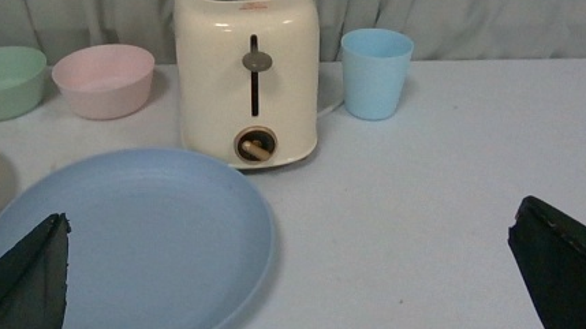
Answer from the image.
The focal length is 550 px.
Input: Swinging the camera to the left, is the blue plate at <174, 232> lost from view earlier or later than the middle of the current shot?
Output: later
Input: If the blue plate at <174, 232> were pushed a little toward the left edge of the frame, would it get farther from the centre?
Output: yes
